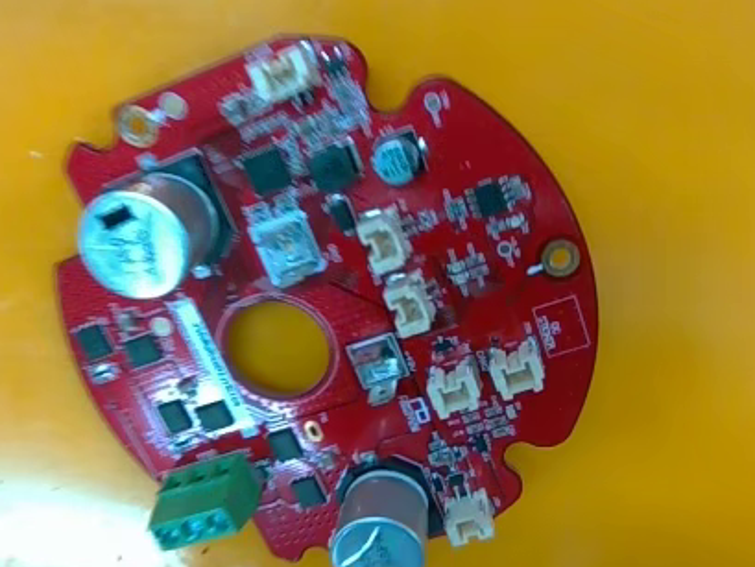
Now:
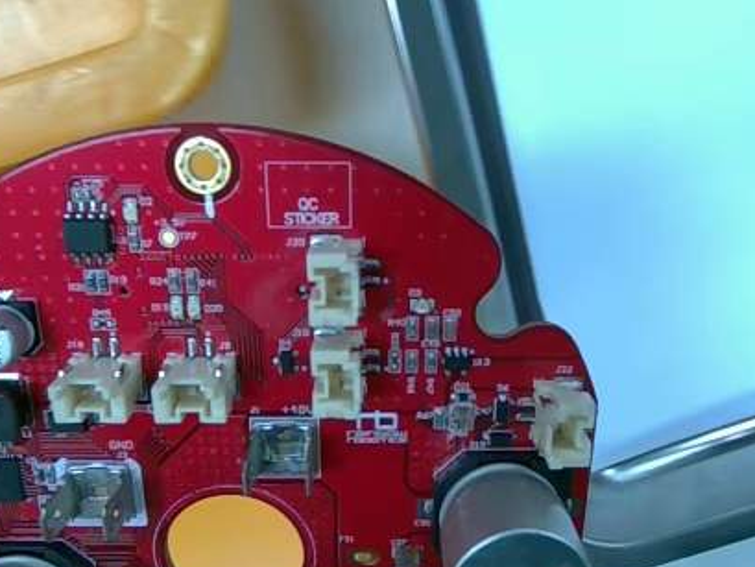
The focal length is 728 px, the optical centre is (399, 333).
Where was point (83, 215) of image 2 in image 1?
moved
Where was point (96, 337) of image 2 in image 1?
moved
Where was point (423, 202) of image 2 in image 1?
moved
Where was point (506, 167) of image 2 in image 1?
out of view
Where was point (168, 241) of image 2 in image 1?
moved
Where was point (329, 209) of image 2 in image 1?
moved
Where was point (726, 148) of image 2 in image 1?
out of view
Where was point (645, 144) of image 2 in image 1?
out of view
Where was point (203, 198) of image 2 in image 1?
moved
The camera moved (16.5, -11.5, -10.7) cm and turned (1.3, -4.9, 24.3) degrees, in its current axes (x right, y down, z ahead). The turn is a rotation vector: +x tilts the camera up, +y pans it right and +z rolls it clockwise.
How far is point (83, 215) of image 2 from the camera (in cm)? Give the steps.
In image 1: it moved, so can't triangulate
Depth ≈ 8.4 cm
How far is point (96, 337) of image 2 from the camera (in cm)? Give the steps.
In image 1: it moved, so can't triangulate
Depth ≈ 8.8 cm
